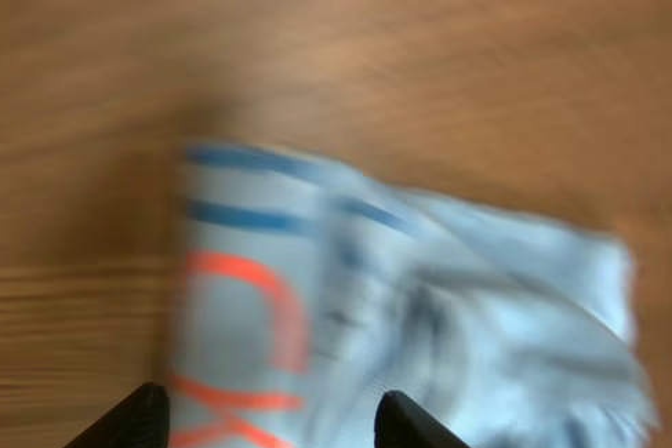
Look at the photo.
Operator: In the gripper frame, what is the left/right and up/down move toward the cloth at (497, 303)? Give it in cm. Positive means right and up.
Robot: 10.9, -4.8
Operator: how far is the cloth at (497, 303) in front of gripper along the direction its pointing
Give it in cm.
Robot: 11.4
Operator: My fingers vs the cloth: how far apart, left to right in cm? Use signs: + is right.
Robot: 10.9
